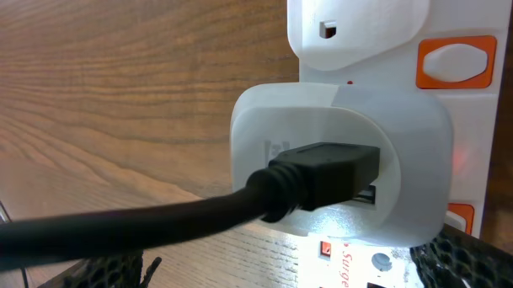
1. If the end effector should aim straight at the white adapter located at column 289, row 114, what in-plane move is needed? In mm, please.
6 millimetres to the right and 48 millimetres up in the gripper frame.
